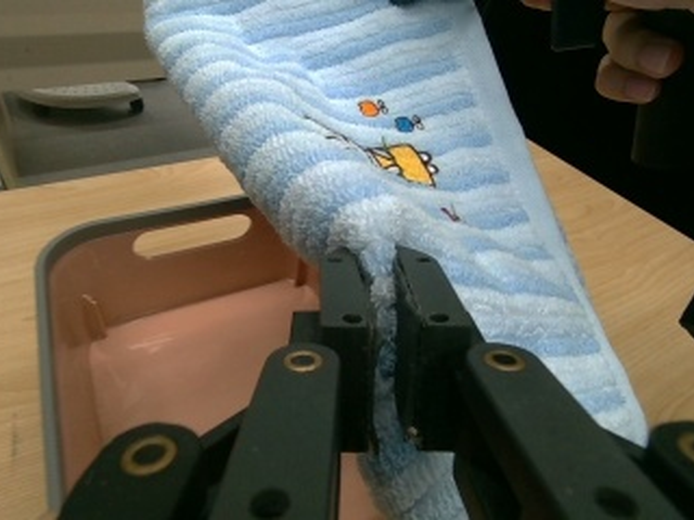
Order the point at (612, 267) and the point at (643, 42) by distance to the camera: which is closest?
point at (643, 42)
Camera-to-point at (122, 191) range? Use inches. Digits only.
18.3
What depth would a depth sensor at the camera report for the point at (31, 304)? Use inches. Digits only.
13.6
So how far away from us is the point at (612, 206) in this picture? Use inches. Digits only.
22.4
